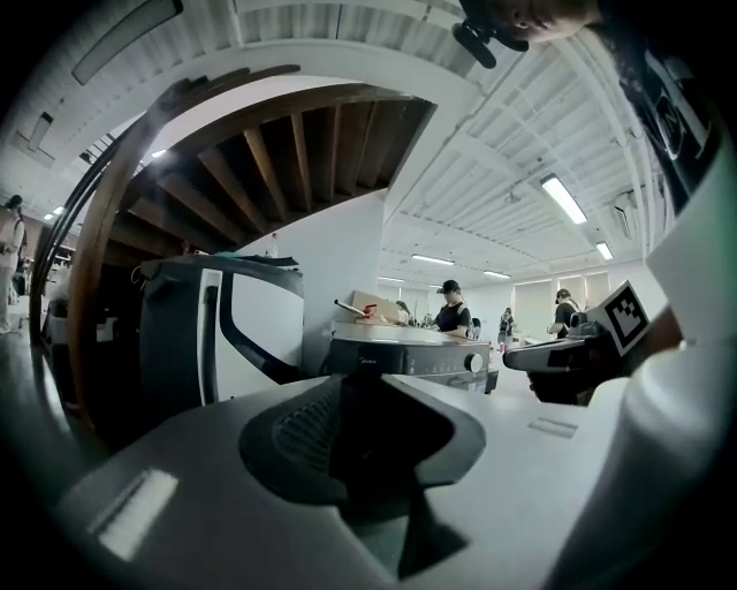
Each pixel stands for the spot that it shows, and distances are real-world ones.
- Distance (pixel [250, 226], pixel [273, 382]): 1.59m
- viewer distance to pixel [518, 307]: 4.77m
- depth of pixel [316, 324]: 1.91m
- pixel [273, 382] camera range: 0.54m
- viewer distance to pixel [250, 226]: 1.50m
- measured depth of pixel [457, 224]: 3.09m
